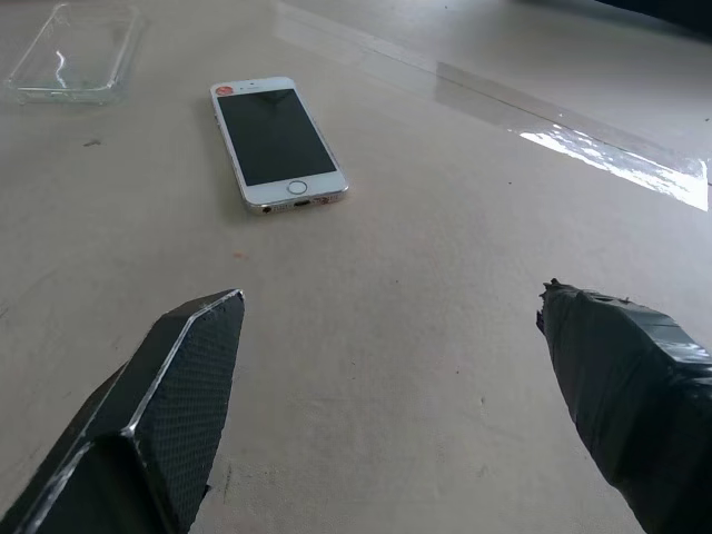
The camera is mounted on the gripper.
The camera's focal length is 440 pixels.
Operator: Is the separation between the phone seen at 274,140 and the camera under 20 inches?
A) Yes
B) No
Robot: A
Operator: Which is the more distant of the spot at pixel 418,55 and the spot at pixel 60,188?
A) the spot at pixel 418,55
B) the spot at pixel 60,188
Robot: A
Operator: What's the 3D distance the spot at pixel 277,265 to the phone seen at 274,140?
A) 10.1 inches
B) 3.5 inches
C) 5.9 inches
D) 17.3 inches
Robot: B
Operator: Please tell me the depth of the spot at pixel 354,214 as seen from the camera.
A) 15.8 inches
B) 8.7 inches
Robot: B
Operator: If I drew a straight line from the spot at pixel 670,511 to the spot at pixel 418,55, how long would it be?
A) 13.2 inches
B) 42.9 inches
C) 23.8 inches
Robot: A
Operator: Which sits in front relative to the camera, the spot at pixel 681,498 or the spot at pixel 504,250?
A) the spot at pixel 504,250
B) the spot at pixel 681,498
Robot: B
